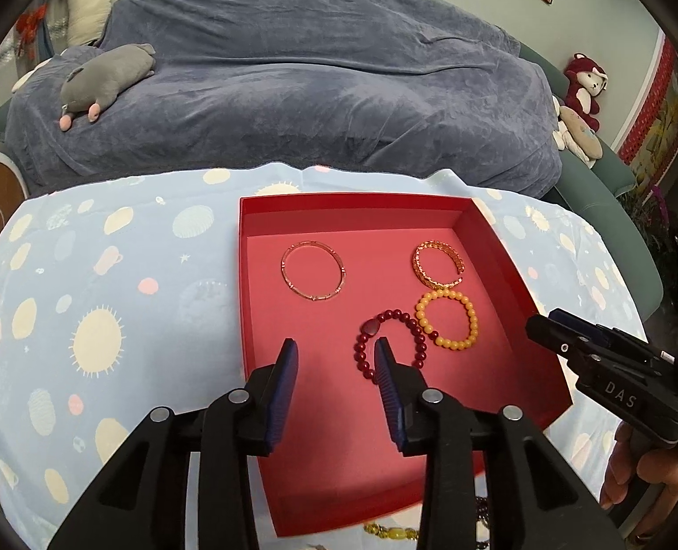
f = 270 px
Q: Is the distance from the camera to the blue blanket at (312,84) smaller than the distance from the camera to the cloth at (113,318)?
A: No.
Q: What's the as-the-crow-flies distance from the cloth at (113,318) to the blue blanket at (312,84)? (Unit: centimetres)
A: ~76.8 cm.
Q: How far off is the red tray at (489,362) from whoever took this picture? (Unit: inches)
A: ~8.5 in.
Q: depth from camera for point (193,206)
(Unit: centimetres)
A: ~26.1 cm.
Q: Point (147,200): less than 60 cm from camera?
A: Yes.
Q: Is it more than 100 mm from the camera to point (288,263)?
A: Yes.
